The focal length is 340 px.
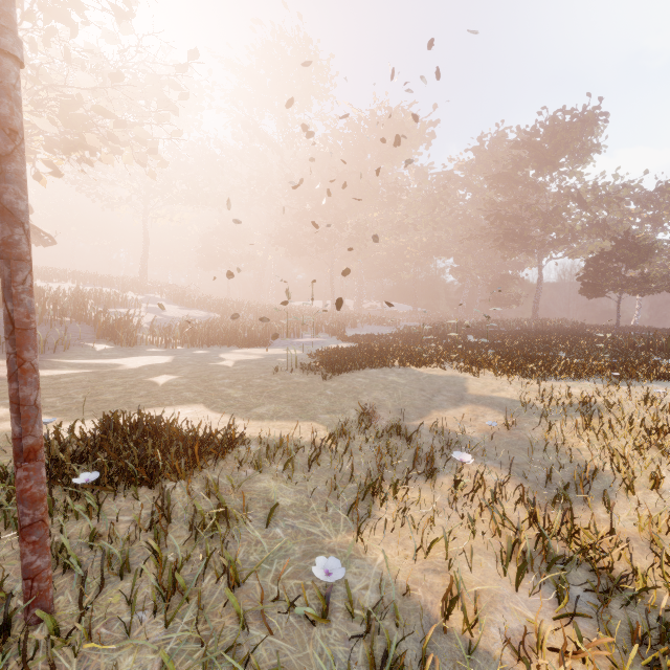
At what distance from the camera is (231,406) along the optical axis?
7.66 m

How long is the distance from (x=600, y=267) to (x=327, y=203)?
102ft

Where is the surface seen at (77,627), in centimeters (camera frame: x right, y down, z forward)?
(-165, 188, 215)

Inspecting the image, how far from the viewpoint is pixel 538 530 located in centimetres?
389

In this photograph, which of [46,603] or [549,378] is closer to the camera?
[46,603]

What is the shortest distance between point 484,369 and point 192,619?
10.5m

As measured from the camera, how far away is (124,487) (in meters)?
3.68

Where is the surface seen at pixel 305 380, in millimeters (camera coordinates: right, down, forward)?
(-912, 1392, 10242)

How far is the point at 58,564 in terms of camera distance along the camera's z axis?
2.69 meters

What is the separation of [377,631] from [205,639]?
1223mm

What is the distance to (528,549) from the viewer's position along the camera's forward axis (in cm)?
307

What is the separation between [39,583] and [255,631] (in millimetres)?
1529

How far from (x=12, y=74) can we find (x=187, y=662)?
3864mm

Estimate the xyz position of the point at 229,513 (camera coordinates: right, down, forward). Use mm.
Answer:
(-1139, 1932, 3627)

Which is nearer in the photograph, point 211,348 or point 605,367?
point 605,367

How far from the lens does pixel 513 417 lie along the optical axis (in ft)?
26.1

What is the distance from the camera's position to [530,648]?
8.09 ft

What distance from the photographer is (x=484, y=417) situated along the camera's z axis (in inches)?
316

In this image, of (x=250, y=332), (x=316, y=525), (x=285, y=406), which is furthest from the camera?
(x=250, y=332)

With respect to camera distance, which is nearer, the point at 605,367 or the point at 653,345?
the point at 605,367

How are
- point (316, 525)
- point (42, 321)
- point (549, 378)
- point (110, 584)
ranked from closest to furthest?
point (110, 584) < point (316, 525) < point (549, 378) < point (42, 321)

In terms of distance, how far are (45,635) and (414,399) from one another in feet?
25.9

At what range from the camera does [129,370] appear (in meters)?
11.6
